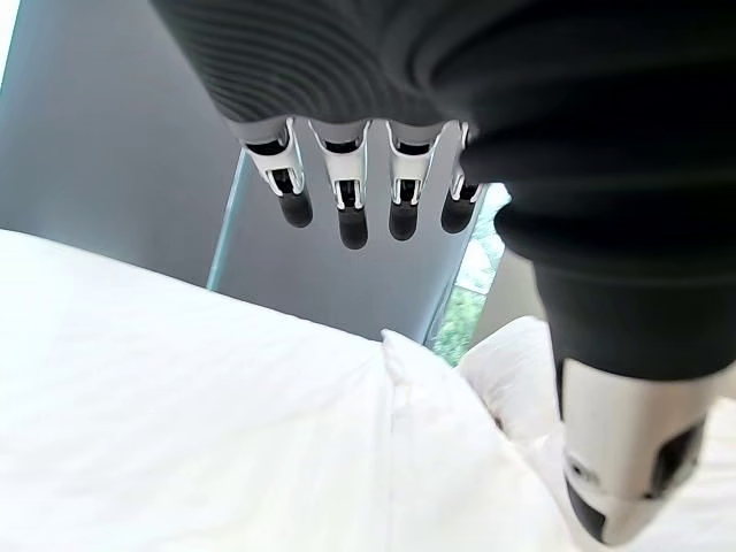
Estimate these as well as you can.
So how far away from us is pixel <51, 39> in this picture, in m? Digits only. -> 1.16
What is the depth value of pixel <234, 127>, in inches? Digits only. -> 4
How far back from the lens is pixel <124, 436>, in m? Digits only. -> 0.43
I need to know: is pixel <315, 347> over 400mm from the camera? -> yes
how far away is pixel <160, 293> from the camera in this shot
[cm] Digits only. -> 88
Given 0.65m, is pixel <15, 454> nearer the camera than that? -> yes
